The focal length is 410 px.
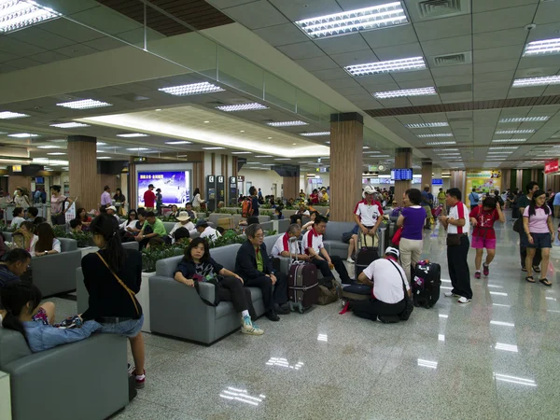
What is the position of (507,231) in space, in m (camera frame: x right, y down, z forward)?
(8.43, 0.81, 15.12)

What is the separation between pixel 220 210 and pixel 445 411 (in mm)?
12912

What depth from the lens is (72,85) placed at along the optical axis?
24.8ft

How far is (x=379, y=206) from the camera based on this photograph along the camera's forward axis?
8.12 metres

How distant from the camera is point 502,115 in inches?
427

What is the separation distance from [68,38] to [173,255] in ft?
11.5

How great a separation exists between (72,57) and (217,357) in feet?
18.4

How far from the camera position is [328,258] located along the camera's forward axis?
623 cm

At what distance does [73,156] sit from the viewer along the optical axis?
14.3 meters

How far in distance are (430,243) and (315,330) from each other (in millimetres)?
8204

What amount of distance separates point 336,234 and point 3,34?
721 cm

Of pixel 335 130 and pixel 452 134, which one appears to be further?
pixel 452 134

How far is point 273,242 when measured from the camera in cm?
668

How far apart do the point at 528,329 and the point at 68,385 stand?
4.76 metres

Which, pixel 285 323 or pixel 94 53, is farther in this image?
pixel 94 53

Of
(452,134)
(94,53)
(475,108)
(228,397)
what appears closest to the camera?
(228,397)

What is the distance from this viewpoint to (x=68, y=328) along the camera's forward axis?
9.24 feet

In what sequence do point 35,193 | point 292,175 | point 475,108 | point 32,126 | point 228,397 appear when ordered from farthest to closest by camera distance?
point 292,175, point 35,193, point 32,126, point 475,108, point 228,397

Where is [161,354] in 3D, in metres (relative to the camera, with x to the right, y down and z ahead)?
(-1.17, 1.43, 4.03)

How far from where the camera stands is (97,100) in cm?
857

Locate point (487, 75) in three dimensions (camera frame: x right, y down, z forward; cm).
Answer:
(362, -235, 711)

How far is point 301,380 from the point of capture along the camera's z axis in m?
3.51

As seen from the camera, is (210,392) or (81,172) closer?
(210,392)
